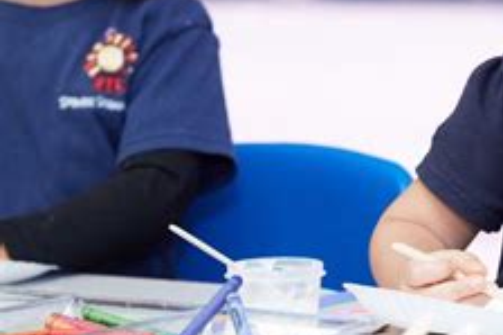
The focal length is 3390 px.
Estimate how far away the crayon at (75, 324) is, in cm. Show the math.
Edges: (48, 318), (104, 329)
True size ≈ 2.9 cm
Apparent size = √((104 − 48)² + (329 − 318)²) = 57 px
Depth = focal length × true size / apparent size = 3390 × 2.9 / 57 = 172.5 cm
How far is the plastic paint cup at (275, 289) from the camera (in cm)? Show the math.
Edges: (226, 274), (322, 282)
True size ≈ 5.1 cm
Apparent size = √((322 − 226)² + (282 − 274)²) = 96 px
Depth = focal length × true size / apparent size = 3390 × 5.1 / 96 = 180.1 cm
